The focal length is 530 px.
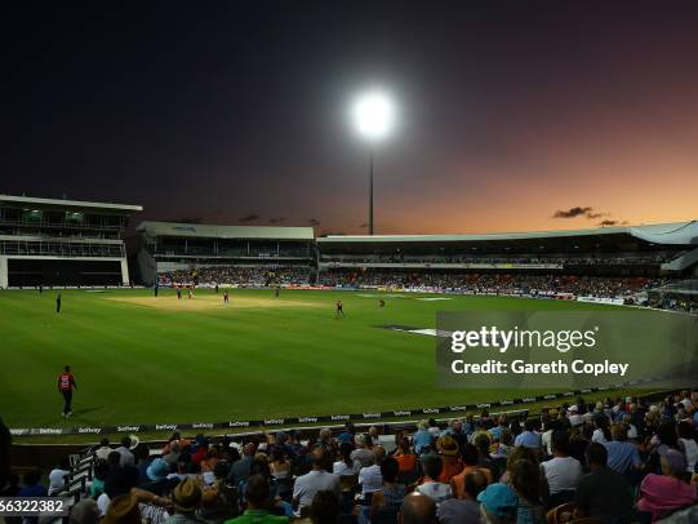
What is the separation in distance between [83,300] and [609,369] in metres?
55.7

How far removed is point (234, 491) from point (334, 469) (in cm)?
211

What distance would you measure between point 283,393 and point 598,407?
11199 mm

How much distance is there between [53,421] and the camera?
672 inches

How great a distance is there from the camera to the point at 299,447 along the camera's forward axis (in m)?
11.5

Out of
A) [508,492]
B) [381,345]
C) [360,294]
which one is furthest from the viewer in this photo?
[360,294]

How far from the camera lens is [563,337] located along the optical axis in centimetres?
2464

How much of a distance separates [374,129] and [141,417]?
67.6m

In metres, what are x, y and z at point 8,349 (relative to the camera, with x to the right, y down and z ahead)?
(-18.07, 4.63, 28.75)

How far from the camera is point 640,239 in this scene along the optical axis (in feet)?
253

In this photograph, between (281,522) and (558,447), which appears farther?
(558,447)

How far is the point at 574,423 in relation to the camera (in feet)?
41.6

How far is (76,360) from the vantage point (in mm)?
26023

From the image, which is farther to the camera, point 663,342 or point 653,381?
point 663,342

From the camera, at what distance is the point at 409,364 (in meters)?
25.8

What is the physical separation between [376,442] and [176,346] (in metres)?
21.0

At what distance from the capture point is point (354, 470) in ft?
31.2

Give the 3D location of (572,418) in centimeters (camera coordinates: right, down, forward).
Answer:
(555, 390, 1304)

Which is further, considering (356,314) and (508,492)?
(356,314)

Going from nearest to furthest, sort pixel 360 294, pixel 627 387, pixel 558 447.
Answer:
pixel 558 447 → pixel 627 387 → pixel 360 294

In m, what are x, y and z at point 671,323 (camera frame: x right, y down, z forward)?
(26.02, 4.95, 42.03)

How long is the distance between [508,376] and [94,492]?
18.5 m

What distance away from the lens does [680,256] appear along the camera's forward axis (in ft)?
242
